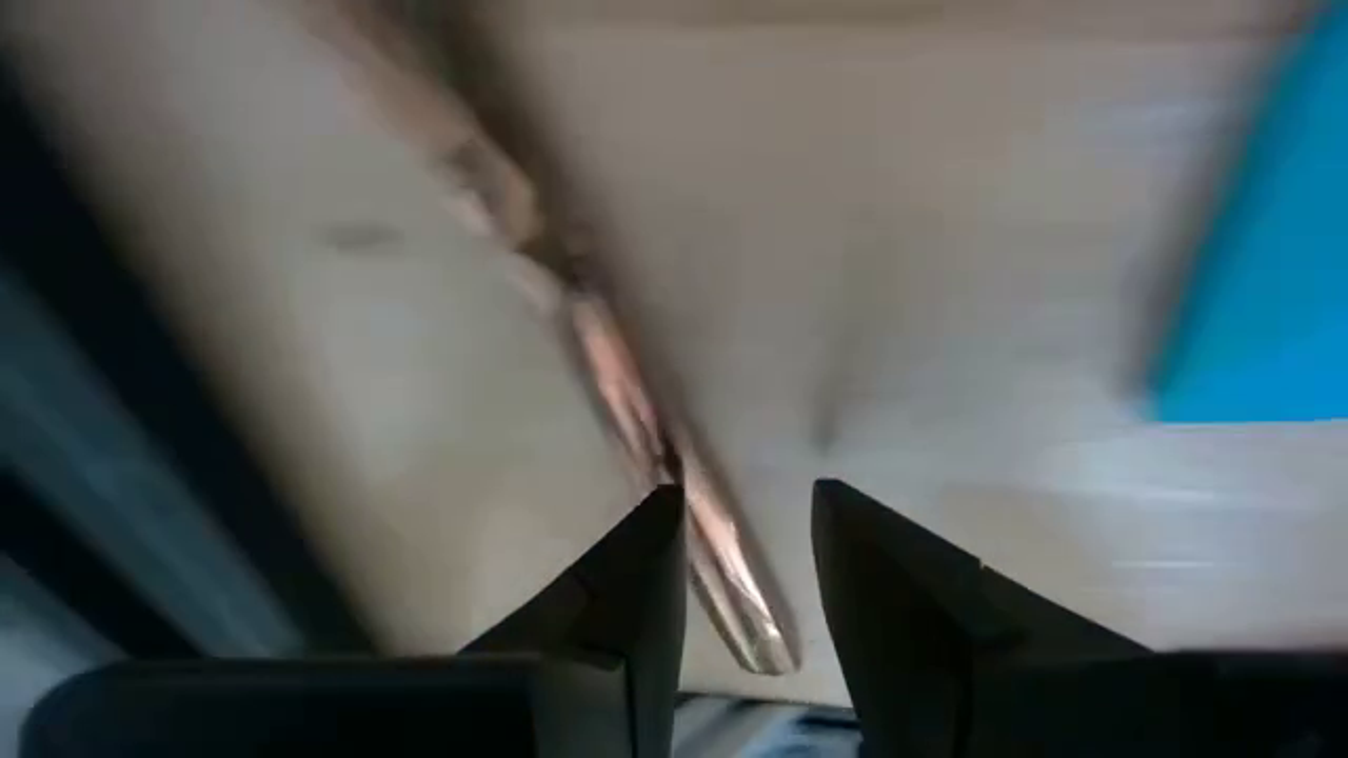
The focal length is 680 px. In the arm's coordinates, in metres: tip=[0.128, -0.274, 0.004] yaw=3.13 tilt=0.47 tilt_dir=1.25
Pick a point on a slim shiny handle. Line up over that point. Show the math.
Slim shiny handle: at (635, 411)
Going straight down, the gripper lands at: (746, 467)
Gap right in the image: about -0.019 m
Gap up in the image: about 0.010 m
Image right, in the arm's axes = (cos(yaw), sin(yaw)) = (cos(3.13), sin(3.13)) = (-1.000, 0.012)
Image up, in the arm's axes = (-sin(yaw), cos(yaw)) = (-0.012, -1.000)
Move = gap right * image right + gap up * image up = -0.019 * (-1.000, 0.012) + 0.010 * (-0.012, -1.000) = (0.019, -0.010) m
Goal = tip + move = (0.128, -0.274) + (0.019, -0.010) = (0.147, -0.284) m
Length of the move = sqrt(0.019^2 + (-0.010)^2) = 0.021 m
Lined up already (within 0.02 m)? 0.021 >= 0.02, so no
